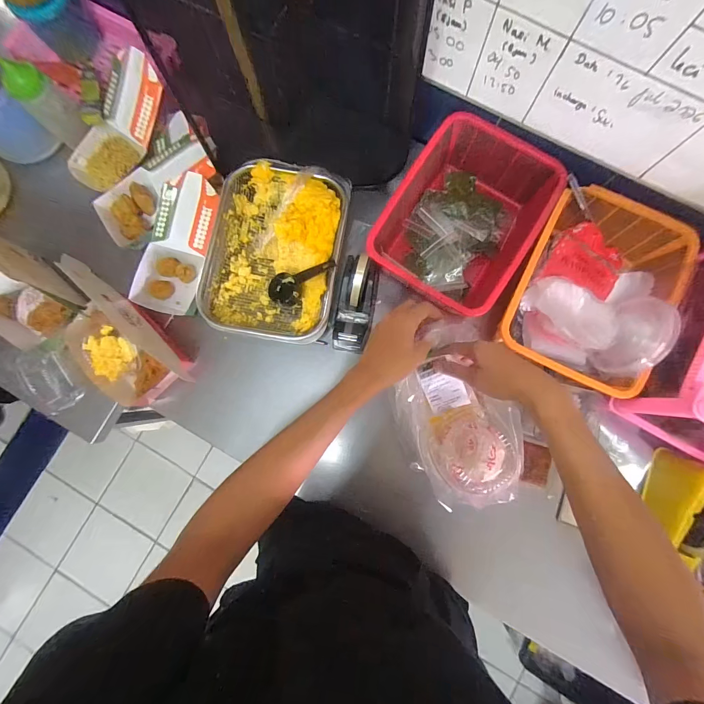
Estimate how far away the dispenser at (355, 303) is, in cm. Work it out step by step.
Opposite edges: (364, 253), (347, 351)
Real size ≈ 16.7 cm
Size in the image = √((364 − 347)² + (351 − 253)²) = 99 px
Focal length ≈ 340 px
Depth = focal length × real size ÷ size in the image = 340 × 16.7 ÷ 99 = 57.4 cm
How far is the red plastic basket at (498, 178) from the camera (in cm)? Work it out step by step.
Opposite edges: (512, 134), (417, 293)
Real size ≈ 32.0 cm
Size in the image = √((512 − 417)² + (293 − 134)²) = 185 px
Depth = focal length × real size ÷ size in the image = 340 × 32.0 ÷ 185 = 58.8 cm
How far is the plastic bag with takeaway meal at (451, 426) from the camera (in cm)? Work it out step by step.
Opposite edges: (428, 324), (485, 507)
Real size ≈ 27.9 cm
Size in the image = √((485 − 428)² + (507 − 324)²) = 192 px
Depth = focal length × real size ÷ size in the image = 340 × 27.9 ÷ 192 = 49.4 cm
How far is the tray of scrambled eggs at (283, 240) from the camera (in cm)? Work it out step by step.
Opposite edges: (291, 165), (258, 337)
Real size ≈ 30.2 cm
Size in the image = √((291 − 258)² + (337 − 165)²) = 175 px
Depth = focal length × real size ÷ size in the image = 340 × 30.2 ÷ 175 = 58.7 cm
